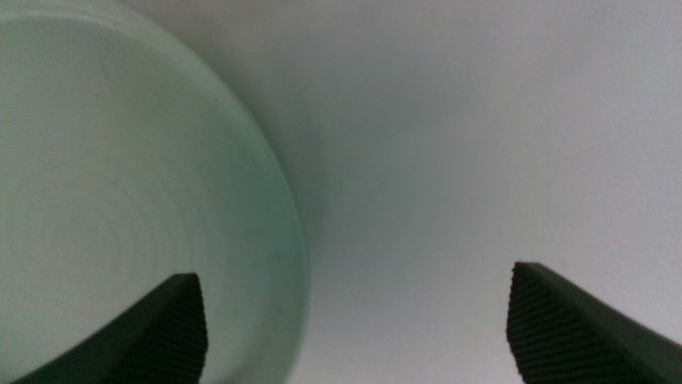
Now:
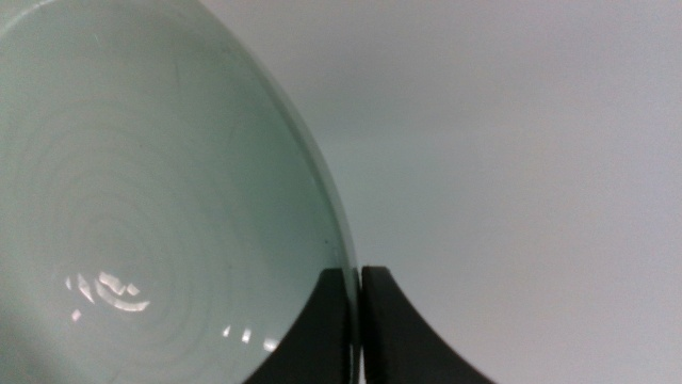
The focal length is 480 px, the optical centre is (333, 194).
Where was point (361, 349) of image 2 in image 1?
on the gripper
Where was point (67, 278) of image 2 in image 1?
out of view
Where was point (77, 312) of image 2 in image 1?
out of view
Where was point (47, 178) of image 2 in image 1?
out of view
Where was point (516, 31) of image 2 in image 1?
out of view
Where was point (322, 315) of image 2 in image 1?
on the gripper
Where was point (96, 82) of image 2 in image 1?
out of view
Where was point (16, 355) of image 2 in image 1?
out of view
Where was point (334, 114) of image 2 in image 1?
out of view
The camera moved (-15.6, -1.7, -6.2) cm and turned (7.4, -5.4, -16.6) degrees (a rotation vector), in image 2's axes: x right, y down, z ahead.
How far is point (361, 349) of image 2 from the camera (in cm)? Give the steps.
Same point in image 1: it moves with the camera, so can't triangulate
Depth ≈ 11.3 cm
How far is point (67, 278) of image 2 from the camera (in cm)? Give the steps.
Same point in image 1: out of view, so can't triangulate
Depth ≈ 20.3 cm
